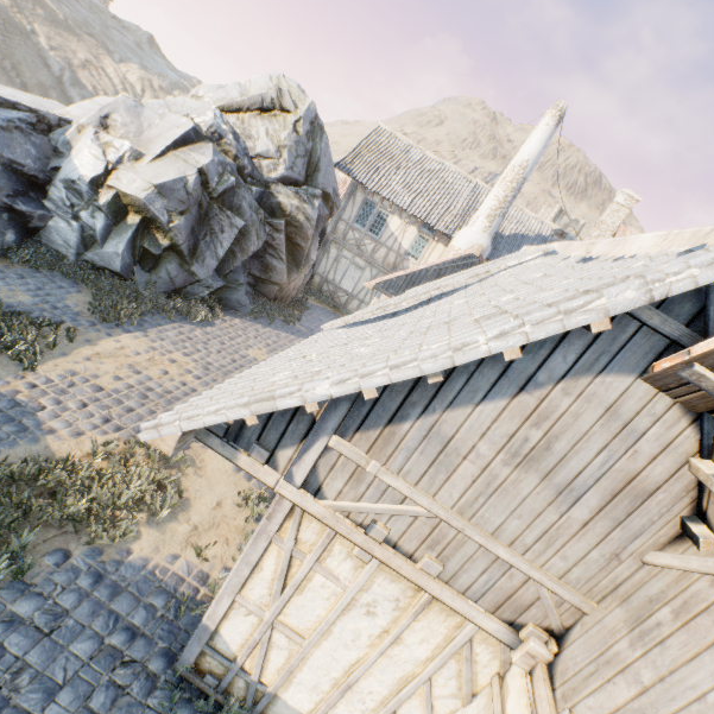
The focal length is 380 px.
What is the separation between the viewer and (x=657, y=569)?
92.9 inches

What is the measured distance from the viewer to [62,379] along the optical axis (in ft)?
22.7

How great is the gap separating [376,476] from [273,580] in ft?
5.65

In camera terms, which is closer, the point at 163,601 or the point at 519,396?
the point at 519,396

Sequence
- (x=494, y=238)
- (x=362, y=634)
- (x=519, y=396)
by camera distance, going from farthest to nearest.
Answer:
(x=494, y=238)
(x=362, y=634)
(x=519, y=396)

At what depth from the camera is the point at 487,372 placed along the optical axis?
2418 mm

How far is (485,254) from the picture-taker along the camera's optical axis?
1684cm

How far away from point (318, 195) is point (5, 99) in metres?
8.76

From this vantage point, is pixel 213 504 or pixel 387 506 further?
pixel 213 504

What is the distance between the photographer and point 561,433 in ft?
7.86

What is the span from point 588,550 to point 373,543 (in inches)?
59.3

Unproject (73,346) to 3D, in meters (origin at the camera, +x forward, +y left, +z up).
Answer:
(7.76, 5.68, 0.21)

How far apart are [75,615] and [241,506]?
99.8 inches

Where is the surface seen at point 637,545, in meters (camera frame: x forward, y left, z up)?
(2.45, -1.86, -1.25)

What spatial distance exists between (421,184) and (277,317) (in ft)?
33.0

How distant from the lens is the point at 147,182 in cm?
1056

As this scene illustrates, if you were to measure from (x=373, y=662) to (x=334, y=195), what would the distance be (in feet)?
51.1

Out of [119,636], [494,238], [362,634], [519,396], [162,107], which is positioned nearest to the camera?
[519,396]

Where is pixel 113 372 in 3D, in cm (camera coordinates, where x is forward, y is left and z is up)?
(770, 485, -31)

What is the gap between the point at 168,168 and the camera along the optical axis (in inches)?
430

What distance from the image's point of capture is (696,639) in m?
1.94

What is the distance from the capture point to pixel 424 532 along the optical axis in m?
2.82

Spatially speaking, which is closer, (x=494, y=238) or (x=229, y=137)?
(x=229, y=137)
